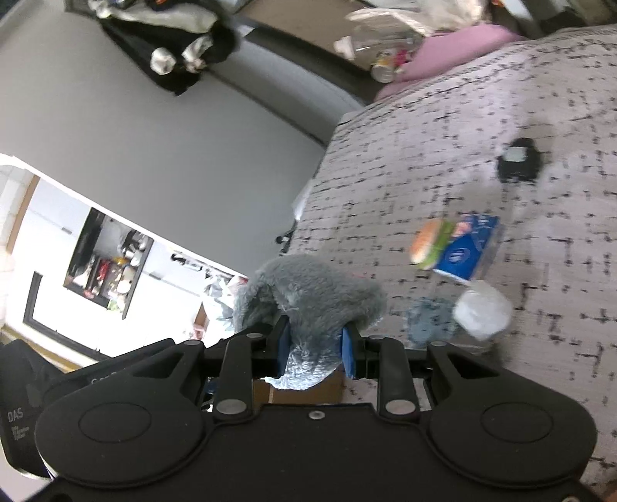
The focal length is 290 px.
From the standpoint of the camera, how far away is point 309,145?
5.371 feet

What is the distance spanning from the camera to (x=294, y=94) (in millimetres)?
1299

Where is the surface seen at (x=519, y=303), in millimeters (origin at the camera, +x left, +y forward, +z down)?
(-167, 194, 40)

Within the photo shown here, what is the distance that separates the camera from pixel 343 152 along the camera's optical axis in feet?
1.868

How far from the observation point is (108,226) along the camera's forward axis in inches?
92.03

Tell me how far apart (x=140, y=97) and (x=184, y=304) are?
71.97 inches

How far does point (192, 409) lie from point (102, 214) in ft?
9.855

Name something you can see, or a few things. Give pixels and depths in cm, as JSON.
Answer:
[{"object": "blue tissue pack", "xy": [469, 251], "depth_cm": 23.6}, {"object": "toy burger", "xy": [430, 243], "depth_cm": 26.9}, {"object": "white crumpled tissue", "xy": [482, 313], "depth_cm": 19.2}, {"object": "grey wall", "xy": [154, 116], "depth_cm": 116.1}]

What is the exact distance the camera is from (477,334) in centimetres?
20.0

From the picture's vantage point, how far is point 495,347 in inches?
7.71

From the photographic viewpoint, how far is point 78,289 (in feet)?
7.034

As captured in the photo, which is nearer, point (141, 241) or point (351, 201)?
point (351, 201)

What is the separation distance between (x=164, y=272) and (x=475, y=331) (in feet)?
8.355

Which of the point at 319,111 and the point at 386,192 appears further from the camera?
the point at 319,111

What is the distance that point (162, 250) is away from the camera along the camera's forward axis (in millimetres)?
2260

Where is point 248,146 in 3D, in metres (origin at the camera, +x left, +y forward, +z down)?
(0.370, 1.450, -0.583)

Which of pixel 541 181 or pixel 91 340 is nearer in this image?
pixel 541 181

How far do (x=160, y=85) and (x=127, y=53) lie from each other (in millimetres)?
267
